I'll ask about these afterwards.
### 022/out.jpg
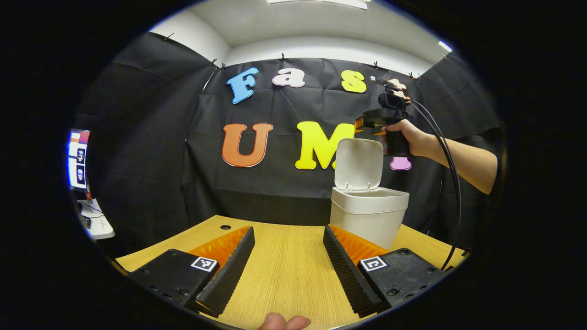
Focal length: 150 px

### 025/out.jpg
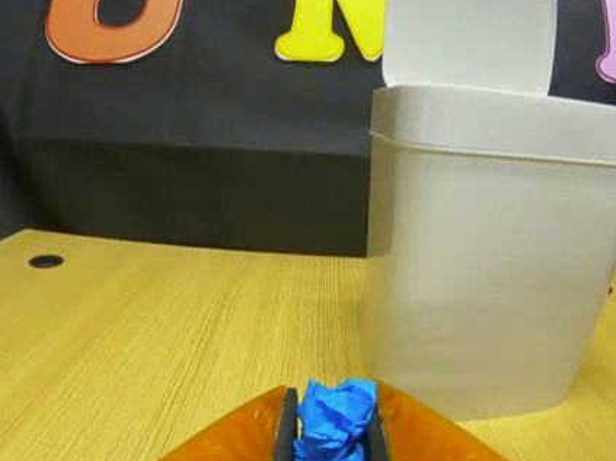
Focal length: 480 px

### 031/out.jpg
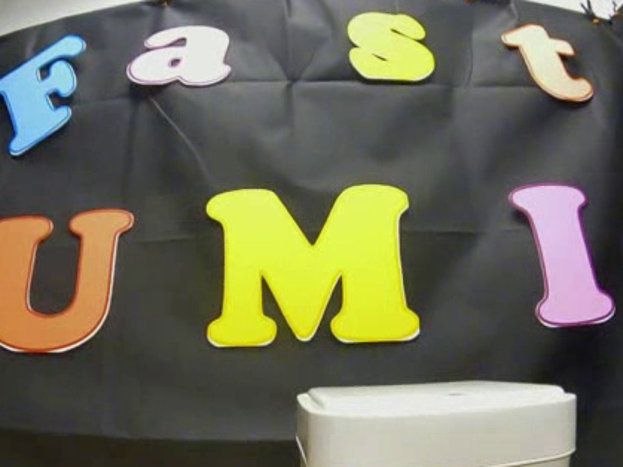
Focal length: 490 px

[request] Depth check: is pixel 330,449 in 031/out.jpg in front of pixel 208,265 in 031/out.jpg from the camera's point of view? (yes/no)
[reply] yes
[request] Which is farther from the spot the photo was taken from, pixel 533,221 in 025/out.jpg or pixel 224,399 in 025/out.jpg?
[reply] pixel 224,399 in 025/out.jpg
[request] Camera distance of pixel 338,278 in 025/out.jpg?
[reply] about 0.603 meters
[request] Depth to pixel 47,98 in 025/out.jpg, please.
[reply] about 0.664 meters
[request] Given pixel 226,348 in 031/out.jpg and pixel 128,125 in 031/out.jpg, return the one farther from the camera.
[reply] pixel 128,125 in 031/out.jpg
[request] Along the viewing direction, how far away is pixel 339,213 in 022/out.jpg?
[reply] about 0.349 meters
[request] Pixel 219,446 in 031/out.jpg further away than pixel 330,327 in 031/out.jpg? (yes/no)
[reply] no
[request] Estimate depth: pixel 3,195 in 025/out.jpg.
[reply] about 0.715 meters
